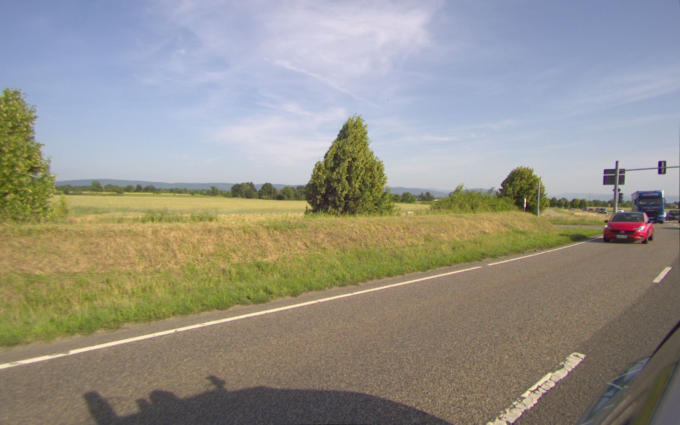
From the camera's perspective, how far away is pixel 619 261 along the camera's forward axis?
1032cm

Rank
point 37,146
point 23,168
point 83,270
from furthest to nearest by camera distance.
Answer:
point 37,146 → point 23,168 → point 83,270

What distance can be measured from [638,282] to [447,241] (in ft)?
18.8

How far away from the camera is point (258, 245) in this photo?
8204mm

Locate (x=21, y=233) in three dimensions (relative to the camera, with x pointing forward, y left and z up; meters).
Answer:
(5.97, 5.33, -0.41)

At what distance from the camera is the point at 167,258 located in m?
6.83

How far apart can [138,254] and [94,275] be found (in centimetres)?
88

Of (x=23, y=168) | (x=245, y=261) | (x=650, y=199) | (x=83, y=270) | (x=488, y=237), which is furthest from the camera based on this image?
(x=650, y=199)

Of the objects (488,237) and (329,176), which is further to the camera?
(329,176)

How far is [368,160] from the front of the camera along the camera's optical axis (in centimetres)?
1889

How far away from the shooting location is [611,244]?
15205 millimetres

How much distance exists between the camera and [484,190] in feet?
93.6

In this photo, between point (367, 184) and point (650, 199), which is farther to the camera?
point (650, 199)

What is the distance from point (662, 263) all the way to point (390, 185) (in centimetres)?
1156

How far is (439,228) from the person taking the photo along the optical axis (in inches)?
528

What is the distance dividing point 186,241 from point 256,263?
154 centimetres

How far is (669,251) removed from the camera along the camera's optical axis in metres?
12.5

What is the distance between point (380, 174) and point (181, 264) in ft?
44.6

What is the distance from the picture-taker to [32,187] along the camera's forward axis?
8.42 m

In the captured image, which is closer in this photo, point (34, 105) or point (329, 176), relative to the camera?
point (34, 105)

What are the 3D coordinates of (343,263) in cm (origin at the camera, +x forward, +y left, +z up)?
(855, -18, -128)

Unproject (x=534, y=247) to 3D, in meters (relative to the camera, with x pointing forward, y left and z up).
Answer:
(14.55, -8.24, -1.55)

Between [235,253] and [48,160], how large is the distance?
568 cm
